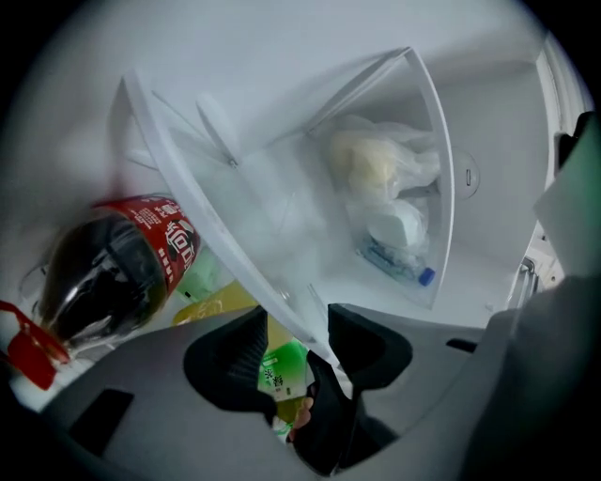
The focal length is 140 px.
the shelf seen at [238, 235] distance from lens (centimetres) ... 31.9
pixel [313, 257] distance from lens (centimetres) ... 41.2
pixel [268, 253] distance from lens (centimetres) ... 35.9
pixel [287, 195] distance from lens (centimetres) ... 33.0
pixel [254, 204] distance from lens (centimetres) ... 31.0
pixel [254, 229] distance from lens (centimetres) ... 32.8
